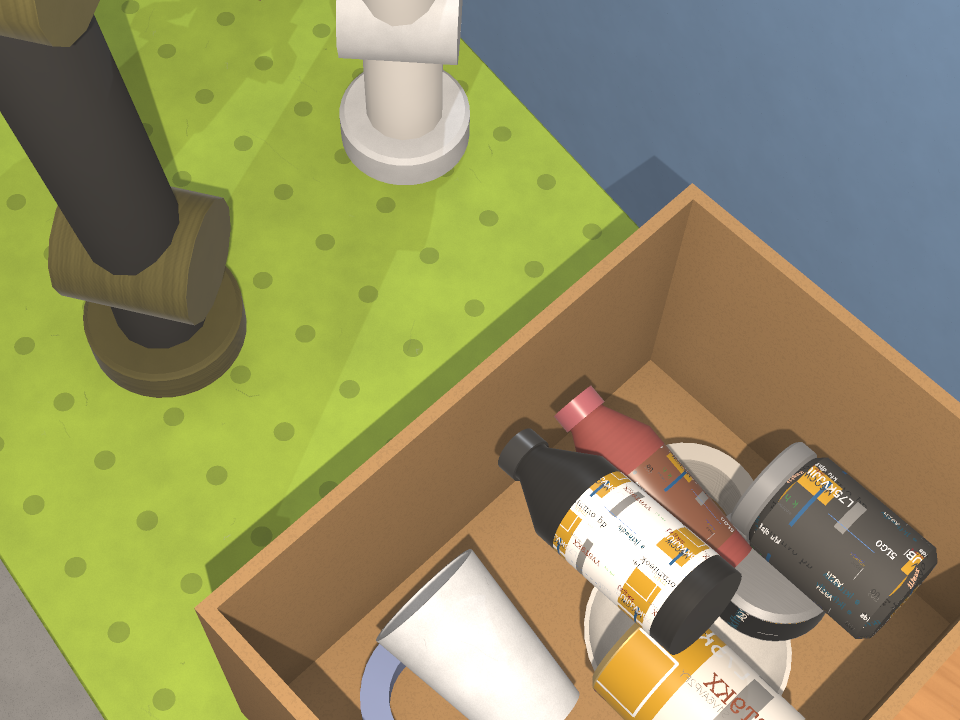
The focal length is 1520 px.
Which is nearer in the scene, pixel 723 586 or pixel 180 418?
pixel 723 586

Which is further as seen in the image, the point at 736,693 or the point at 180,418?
the point at 180,418

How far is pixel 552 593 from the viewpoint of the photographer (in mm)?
1053

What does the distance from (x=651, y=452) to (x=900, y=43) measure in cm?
54.3

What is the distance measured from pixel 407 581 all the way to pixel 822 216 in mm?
677

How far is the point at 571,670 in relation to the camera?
1028 mm

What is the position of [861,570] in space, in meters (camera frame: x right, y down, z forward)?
(0.222, 0.123, 0.886)

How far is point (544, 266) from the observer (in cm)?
118.0

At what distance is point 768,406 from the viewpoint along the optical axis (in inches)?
41.19

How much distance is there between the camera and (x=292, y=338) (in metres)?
1.145

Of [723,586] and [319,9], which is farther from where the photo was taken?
[319,9]

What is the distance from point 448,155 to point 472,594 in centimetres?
40.4

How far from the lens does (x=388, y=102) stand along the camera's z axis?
3.773ft

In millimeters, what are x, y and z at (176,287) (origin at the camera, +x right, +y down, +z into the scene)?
(-199, -48, 998)

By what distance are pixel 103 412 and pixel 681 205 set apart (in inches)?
17.93

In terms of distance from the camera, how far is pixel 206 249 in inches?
40.24

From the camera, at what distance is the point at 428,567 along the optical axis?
3.476 feet

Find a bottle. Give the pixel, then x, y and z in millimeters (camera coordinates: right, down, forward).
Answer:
(622, 540), at (79, 100, 846)
